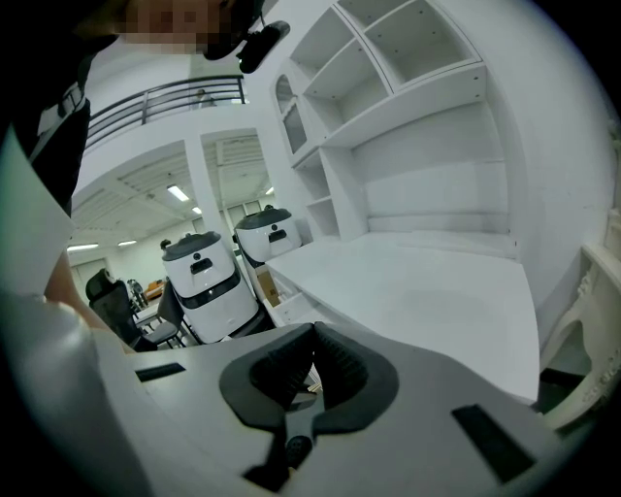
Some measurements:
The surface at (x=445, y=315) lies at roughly 205 mm from the camera.
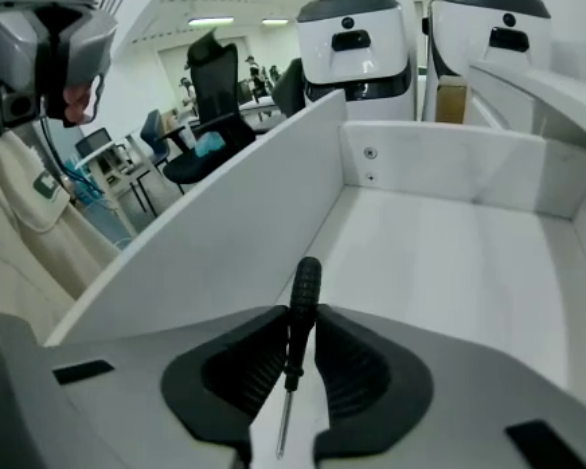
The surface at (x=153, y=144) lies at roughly 1335 mm from the camera.
